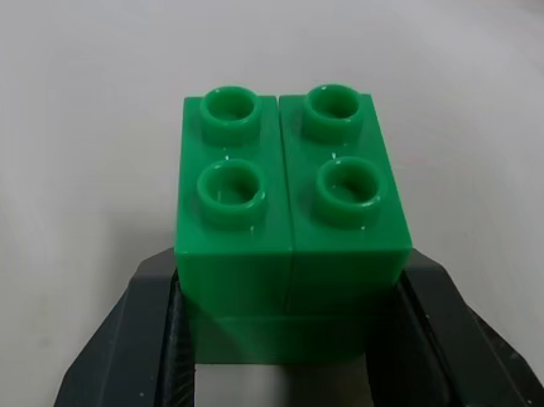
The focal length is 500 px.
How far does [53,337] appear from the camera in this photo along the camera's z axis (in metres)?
0.087

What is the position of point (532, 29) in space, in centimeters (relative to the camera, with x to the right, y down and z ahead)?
(9.7, -6.6, 19.9)

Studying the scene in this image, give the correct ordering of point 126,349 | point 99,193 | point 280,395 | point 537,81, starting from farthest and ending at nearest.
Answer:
point 537,81
point 99,193
point 280,395
point 126,349

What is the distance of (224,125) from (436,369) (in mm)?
47

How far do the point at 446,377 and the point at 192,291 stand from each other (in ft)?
0.123

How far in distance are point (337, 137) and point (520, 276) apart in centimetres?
5.6

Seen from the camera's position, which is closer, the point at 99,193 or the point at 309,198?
the point at 309,198

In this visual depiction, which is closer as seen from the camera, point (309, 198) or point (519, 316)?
point (309, 198)

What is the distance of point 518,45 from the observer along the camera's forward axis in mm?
189

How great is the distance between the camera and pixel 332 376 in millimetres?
89

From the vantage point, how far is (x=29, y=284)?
0.096 meters

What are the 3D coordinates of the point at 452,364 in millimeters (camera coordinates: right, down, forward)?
(23, 20, 64)

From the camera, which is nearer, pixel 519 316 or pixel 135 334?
pixel 135 334

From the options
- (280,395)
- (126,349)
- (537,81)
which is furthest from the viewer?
(537,81)

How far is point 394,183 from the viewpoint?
79 millimetres

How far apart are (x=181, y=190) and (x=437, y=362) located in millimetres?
44

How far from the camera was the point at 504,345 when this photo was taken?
0.068m

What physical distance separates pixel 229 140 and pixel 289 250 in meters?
0.023

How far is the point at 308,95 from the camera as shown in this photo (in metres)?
0.084

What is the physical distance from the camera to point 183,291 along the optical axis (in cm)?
7.7

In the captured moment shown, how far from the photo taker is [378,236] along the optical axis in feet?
0.236

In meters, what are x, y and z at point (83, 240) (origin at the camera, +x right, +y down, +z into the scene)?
(-0.041, 0.008, 0.105)
